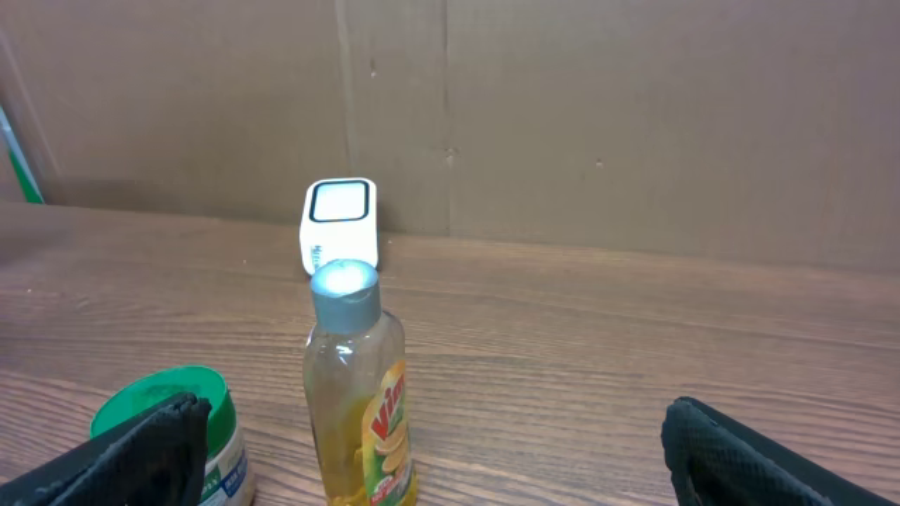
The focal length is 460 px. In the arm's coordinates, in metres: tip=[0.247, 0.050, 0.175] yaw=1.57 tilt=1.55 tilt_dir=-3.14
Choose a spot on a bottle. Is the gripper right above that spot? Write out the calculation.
Bottle: pixel (355, 363)
Where the gripper would land: below the picture
Offset right in the picture ≈ -0.044 m
Offset up in the picture ≈ 0.097 m
Picture right, in the arm's axes = (cos(yaw), sin(yaw)) = (cos(1.57), sin(1.57)) = (0.001, 1.000)
Picture up, in the arm's axes = (-sin(yaw), cos(yaw)) = (-1.000, 0.001)
Move = offset right · picture right + offset up · picture up = -0.044 · (0.001, 1.000) + 0.097 · (-1.000, 0.001) = (-0.097, -0.044) m
Goal = tip + move = (0.247, 0.050) + (-0.097, -0.044) = (0.150, 0.006) m
Distance to move = √((-0.097)² + (-0.044)²) = 0.107 m
Lined up (within 0.02 m)? 0.107 ≥ 0.02, so no
